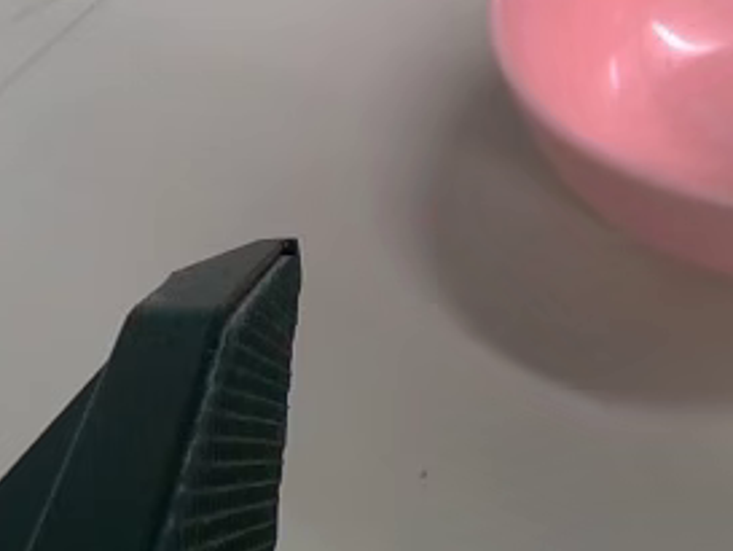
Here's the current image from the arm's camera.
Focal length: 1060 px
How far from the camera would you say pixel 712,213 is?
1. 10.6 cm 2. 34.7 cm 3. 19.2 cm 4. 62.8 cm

3.

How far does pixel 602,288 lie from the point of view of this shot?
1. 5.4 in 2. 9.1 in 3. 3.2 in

2.

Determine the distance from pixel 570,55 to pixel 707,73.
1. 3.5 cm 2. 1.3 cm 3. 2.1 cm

1.

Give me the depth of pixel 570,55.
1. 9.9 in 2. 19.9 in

1.

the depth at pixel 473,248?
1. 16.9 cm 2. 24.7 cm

2.

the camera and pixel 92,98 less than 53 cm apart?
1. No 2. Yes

2.

